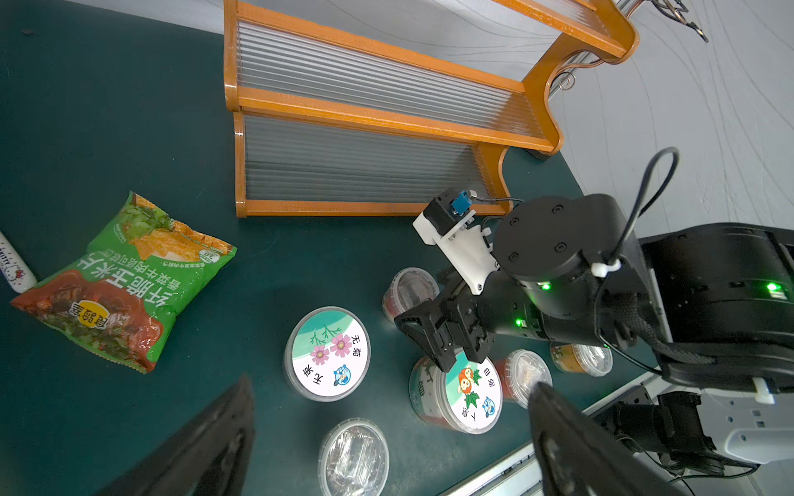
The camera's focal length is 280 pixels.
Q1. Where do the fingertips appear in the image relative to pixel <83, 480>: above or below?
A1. In the image, the fingertips are above pixel <83, 480>.

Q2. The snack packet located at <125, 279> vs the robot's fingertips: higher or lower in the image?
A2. In the image, the snack packet located at <125, 279> appears higher than the robot's fingertips.

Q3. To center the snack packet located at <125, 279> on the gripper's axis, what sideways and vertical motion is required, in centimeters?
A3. It's 25.9 centimeters left and 6.6 centimeters down.

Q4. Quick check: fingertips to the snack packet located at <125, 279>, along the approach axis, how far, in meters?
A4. 0.162 meters or so.

